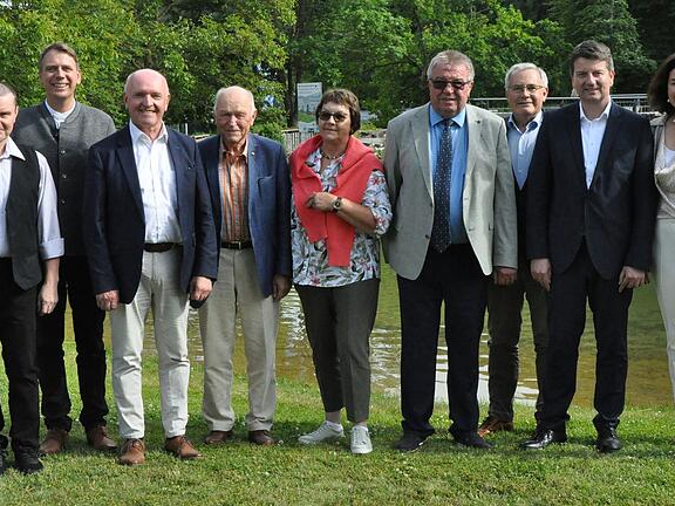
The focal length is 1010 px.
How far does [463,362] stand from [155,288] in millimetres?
1832

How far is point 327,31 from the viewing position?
4638cm

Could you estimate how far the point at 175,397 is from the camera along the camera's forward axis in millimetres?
5821

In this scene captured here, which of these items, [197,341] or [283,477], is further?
[197,341]

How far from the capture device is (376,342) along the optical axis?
1220cm

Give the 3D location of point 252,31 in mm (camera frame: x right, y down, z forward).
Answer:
(-3291, -8601, 39066)

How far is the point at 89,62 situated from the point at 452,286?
81.2 ft

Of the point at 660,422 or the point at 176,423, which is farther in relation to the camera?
the point at 660,422

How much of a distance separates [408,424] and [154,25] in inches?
1313

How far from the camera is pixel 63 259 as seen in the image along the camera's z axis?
5779mm

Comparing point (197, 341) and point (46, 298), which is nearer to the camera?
point (46, 298)

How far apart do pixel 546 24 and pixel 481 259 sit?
141 ft

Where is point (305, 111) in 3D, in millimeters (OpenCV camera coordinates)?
(-903, -3957, 28267)

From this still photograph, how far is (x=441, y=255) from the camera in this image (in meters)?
5.80

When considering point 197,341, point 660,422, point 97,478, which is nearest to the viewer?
point 97,478

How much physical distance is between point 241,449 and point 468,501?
1528 mm

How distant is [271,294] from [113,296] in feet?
3.14

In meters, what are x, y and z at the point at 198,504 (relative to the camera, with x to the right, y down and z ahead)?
(-0.69, 1.25, 5.03)

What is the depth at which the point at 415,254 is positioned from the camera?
575 cm

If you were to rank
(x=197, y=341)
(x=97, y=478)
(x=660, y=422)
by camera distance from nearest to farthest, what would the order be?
1. (x=97, y=478)
2. (x=660, y=422)
3. (x=197, y=341)

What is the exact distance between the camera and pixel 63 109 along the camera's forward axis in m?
5.76

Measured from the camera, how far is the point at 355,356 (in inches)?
233

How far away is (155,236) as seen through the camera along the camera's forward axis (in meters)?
5.54
